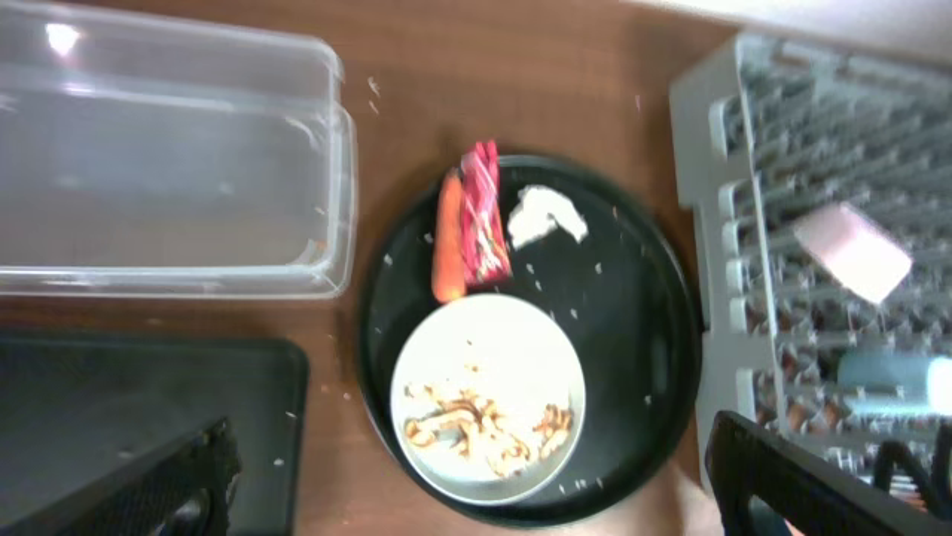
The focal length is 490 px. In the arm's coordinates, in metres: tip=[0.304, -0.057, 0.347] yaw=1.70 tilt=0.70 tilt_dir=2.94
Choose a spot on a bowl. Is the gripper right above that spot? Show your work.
Bowl: at (491, 332)
Spot straight below the gripper: (370, 384)
Error right in the picture ≈ 0.112 m
Error up in the picture ≈ 0.048 m
Picture right, in the arm's axes = (cos(yaw), sin(yaw)) = (cos(1.70), sin(1.70)) = (-0.129, 0.992)
Picture up, in the arm's axes = (-sin(yaw), cos(yaw)) = (-0.992, -0.129)
Move = error right × picture right + error up × picture up = 0.112 × (-0.129, 0.992) + 0.048 × (-0.992, -0.129) = (-0.062, 0.105) m
New position = tip + move = (0.304, -0.057) + (-0.062, 0.105) = (0.242, 0.048) m
Length of the move = √((-0.062)² + 0.105²) = 0.122 m
Lined up (within 0.02 m)? 0.122 ≥ 0.02, so no
